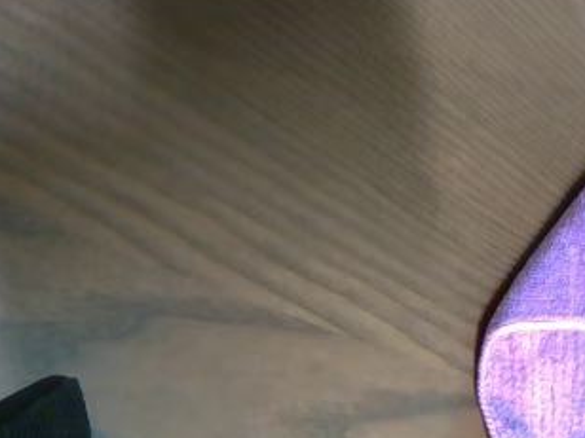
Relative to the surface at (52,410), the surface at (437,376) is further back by 17.4 centimeters.
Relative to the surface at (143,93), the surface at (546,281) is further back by 9.2 centimeters.
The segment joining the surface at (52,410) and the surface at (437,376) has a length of 20.4 centimeters.
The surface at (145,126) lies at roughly 19.4 centimeters from the camera.
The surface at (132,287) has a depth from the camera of 19.8 centimeters.
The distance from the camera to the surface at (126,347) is 20.0 centimeters.
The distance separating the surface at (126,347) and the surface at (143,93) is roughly 7.9 centimeters.
